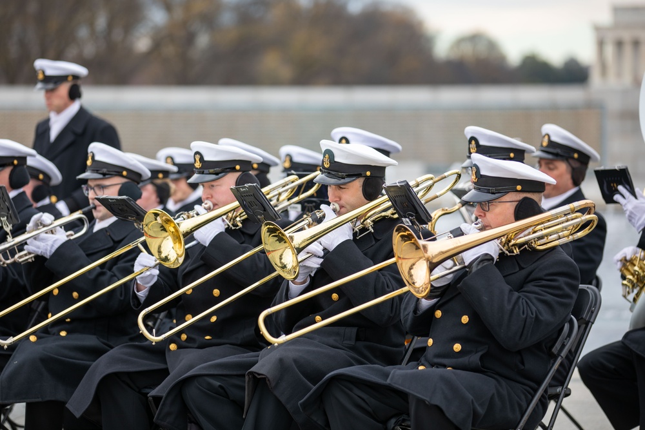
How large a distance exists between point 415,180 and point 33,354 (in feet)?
7.60

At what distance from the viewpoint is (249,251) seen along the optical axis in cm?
961

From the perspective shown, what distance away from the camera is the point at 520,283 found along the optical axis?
808 centimetres

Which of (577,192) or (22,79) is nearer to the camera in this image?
(577,192)

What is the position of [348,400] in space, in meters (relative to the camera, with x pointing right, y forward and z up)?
(0.12, 8.10, -0.83)

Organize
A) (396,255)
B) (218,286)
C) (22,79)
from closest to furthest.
1. (396,255)
2. (218,286)
3. (22,79)

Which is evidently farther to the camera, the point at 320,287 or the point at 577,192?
the point at 577,192

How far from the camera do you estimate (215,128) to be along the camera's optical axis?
4159cm

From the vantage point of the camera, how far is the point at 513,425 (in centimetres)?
783

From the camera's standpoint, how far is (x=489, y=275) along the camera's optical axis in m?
7.80

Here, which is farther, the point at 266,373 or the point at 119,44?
the point at 119,44

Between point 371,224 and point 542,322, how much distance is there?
1770 millimetres

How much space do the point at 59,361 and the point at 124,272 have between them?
0.85 meters

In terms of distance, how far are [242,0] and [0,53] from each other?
1527cm

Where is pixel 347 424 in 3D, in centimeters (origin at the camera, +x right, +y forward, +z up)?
(11, 810, -94)

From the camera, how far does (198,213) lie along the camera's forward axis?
10.0m

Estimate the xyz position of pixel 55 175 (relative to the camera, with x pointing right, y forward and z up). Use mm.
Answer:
(-1935, 13156, 285)

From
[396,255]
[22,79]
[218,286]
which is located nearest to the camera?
[396,255]

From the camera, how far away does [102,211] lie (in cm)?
1090

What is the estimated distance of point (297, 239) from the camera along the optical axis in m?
8.59

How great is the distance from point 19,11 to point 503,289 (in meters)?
59.7

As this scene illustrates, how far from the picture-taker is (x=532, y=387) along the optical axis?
8.03 meters

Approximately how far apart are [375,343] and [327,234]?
68cm
